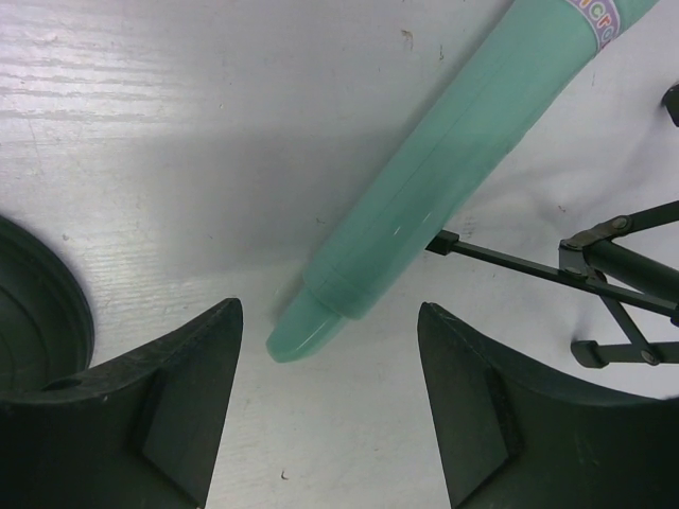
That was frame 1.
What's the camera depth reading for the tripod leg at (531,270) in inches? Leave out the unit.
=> 6.4
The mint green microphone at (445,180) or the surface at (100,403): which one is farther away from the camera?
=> mint green microphone at (445,180)
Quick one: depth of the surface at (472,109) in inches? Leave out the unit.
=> 5.8
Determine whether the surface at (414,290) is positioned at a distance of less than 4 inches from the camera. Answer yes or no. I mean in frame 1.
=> No.
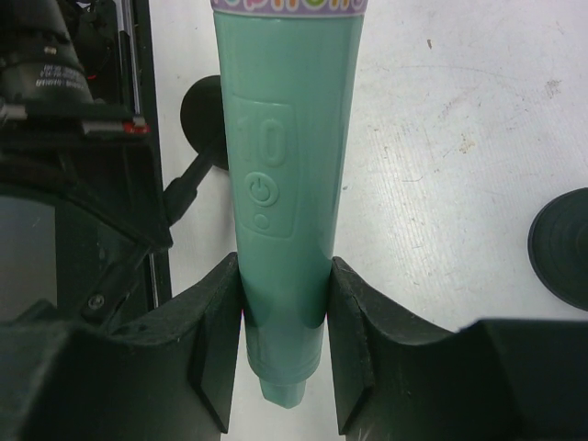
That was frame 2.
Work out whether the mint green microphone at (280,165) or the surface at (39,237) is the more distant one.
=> surface at (39,237)
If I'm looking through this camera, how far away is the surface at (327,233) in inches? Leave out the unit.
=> 4.2
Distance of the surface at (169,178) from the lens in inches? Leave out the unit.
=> 17.9
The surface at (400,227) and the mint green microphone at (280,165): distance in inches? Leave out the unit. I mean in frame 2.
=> 11.7
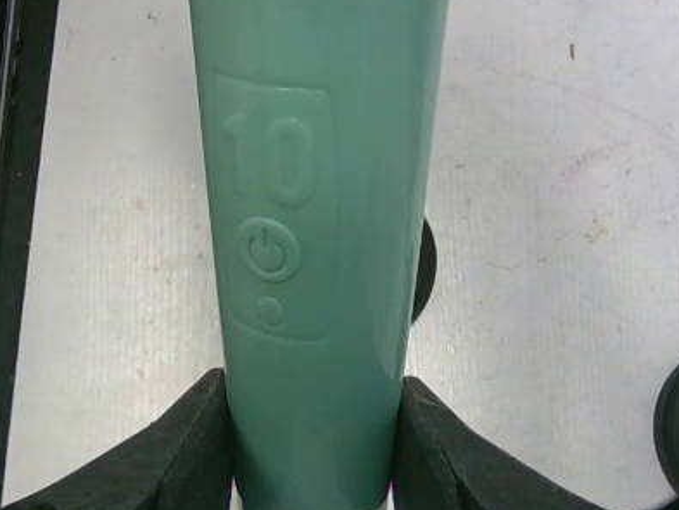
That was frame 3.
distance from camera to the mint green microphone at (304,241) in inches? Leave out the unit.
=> 3.7
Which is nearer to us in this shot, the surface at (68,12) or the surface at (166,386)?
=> surface at (166,386)
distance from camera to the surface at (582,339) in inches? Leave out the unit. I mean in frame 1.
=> 10.2
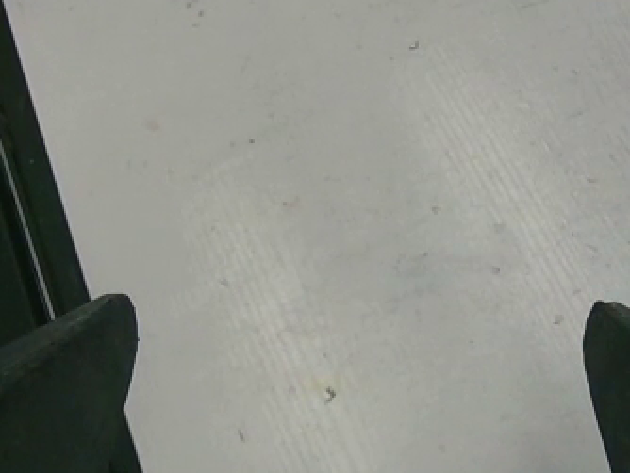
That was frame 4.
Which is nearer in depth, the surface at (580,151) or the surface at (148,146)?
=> surface at (580,151)
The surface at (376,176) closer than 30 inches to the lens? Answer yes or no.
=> Yes.
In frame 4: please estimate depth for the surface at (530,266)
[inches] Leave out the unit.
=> 13.9
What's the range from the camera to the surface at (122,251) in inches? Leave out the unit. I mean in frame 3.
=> 16.4
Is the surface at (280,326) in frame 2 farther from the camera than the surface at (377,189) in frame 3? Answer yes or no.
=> Yes.
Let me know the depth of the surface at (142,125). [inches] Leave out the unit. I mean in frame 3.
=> 17.4
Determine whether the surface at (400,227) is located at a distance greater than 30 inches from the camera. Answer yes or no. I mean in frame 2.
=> No.
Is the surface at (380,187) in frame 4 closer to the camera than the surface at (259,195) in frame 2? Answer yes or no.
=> No.
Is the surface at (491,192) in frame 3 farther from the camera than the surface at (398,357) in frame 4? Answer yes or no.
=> Yes.
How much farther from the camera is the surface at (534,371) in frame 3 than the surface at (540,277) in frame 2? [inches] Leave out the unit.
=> 3.0
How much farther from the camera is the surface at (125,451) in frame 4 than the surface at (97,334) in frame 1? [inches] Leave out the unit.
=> 9.1
